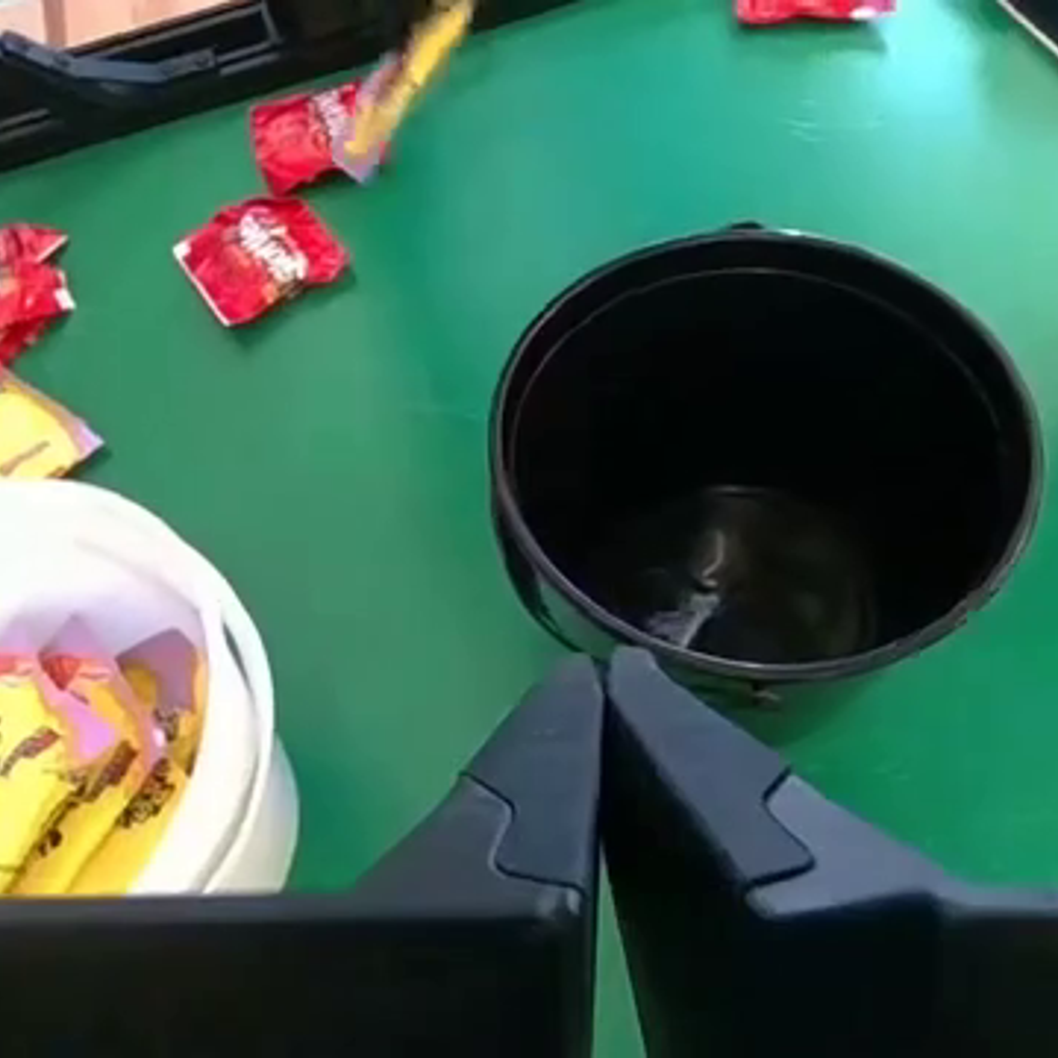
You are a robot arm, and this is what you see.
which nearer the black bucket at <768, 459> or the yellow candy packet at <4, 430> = The black bucket
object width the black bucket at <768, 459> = 14 cm
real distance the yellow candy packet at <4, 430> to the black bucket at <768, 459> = 33 cm
